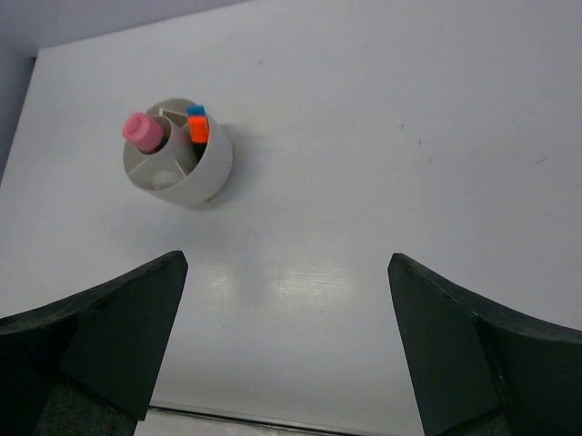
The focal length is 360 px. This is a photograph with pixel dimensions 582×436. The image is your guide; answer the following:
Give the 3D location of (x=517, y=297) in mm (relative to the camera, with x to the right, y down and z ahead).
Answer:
(255, 95, 411)

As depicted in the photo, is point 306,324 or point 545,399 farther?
point 306,324

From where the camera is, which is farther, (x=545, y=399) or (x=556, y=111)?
(x=556, y=111)

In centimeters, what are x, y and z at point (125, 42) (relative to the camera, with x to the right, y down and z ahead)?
(-36.1, -36.2, 73.7)

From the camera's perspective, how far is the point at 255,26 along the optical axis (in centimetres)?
64.2

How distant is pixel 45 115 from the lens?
75.3 centimetres

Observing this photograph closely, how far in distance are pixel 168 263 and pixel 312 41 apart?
562 mm

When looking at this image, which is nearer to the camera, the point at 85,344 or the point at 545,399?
the point at 545,399

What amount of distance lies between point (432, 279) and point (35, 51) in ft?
3.45

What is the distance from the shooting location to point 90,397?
8.4cm

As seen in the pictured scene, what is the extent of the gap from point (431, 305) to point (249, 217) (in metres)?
0.46

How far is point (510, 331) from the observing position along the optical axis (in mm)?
69

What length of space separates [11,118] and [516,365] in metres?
1.05

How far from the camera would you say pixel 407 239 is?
1.526 feet

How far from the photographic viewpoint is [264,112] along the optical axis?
0.59 meters

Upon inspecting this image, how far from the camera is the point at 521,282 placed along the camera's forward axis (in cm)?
41.4

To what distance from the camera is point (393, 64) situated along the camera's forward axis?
1.771 ft
